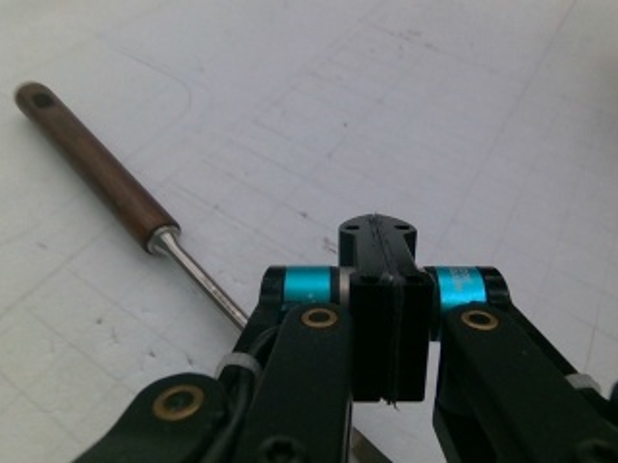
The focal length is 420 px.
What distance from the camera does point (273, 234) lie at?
0.629ft

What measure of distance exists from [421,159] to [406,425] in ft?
0.449

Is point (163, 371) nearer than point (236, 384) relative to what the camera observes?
No

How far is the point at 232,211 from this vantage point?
0.199 meters

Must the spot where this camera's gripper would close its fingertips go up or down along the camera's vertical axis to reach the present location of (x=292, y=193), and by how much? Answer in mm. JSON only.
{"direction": "up", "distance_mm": 26}

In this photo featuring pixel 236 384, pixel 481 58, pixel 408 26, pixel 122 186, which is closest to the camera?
pixel 236 384

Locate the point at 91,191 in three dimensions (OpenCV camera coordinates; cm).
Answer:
(-10.2, -1.9, 20.3)

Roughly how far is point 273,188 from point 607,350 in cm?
16.1

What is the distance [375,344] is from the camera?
0.078 metres

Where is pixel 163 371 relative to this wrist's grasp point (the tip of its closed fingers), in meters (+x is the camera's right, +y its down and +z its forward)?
(-0.068, 0.043, 0.041)

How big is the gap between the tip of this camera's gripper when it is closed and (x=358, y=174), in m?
0.110

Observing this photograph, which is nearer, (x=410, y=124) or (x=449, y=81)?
(x=410, y=124)

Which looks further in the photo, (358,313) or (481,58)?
(481,58)

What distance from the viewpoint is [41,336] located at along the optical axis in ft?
0.527

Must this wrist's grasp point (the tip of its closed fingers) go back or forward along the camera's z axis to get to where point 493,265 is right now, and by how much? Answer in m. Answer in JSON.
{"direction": "forward", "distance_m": 0.072}

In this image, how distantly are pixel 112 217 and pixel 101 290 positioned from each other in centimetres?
3.8

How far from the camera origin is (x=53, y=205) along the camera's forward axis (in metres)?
0.197

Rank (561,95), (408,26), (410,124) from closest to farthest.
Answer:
(410,124), (561,95), (408,26)

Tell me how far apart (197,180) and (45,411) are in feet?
0.370

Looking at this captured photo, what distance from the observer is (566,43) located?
0.309 metres

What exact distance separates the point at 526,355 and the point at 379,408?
0.320 feet

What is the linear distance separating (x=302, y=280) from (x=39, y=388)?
0.123 m

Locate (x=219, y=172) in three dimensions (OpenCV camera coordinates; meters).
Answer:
(-0.045, -0.030, 0.213)

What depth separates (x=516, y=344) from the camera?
6.3 centimetres

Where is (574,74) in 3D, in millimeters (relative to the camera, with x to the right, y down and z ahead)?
(188, -111, 284)

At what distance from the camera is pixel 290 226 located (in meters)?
0.194

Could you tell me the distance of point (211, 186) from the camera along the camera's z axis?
208 millimetres
